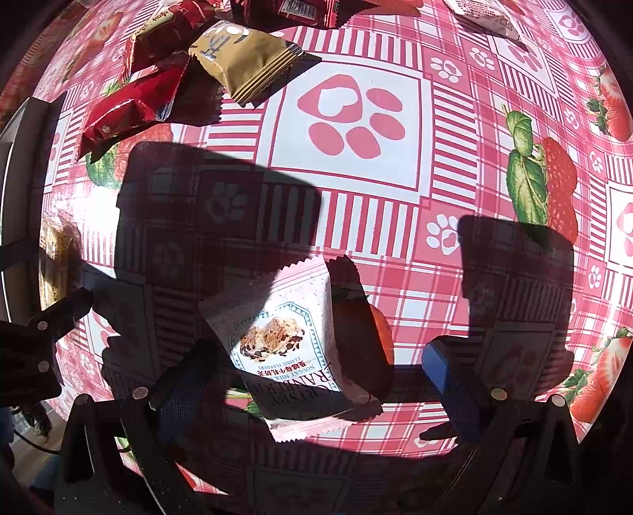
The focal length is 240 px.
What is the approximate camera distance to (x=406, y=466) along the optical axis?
159 millimetres

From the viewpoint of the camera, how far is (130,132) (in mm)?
119

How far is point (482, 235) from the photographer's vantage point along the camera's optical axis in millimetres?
129

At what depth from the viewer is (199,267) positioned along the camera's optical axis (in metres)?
0.134

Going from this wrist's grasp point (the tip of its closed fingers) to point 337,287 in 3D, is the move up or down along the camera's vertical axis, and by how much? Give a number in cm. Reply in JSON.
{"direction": "up", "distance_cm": 2.7}

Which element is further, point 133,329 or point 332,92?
point 133,329

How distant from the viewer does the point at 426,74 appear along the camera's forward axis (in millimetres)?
113

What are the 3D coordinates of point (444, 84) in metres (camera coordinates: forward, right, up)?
(0.114, 0.086, 0.126)

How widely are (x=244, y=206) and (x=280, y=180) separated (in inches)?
0.97

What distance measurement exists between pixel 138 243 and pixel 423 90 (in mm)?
215

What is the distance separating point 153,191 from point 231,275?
80 mm

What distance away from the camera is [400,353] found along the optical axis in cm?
14.1

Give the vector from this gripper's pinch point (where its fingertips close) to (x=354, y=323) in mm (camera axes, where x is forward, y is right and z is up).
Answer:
(9, 19, 6)

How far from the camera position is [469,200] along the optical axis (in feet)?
0.413

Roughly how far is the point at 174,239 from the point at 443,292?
0.551 ft

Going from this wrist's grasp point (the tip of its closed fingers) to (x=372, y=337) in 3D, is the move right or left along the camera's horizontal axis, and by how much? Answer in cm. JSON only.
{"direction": "right", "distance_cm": 3.0}

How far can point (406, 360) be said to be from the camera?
0.141 meters

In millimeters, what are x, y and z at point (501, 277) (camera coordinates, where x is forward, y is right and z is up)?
(133, 124, -5)

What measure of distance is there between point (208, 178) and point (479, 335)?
203mm

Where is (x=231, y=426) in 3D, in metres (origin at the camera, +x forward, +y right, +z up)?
(0.152, -0.068, -0.120)

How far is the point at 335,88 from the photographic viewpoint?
117 millimetres

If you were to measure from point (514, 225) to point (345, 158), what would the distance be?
124 millimetres

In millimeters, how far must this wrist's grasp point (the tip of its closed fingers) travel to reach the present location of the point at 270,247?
56
